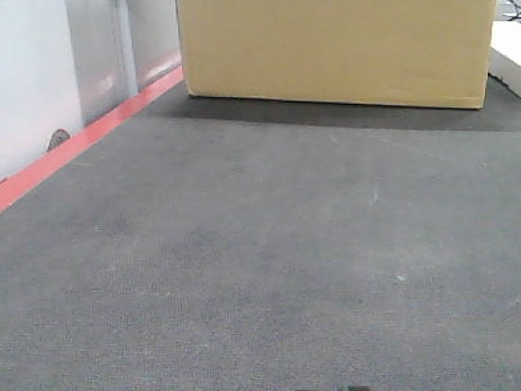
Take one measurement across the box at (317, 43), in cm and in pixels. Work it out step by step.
True span ~ 45.0 cm
Edges: (181, 43), (489, 43)
Apparent span = 489 - 181 = 308 px
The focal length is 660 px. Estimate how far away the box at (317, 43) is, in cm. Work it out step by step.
Distance from the camera = focal length * true span / apparent span = 660 * 45.0 / 308 = 96.4 cm
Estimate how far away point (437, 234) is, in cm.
58.5
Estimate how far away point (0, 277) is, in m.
0.50
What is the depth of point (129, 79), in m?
1.10
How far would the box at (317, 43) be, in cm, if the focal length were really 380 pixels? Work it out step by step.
Distance from the camera = focal length * true span / apparent span = 380 * 45.0 / 308 = 55.5 cm
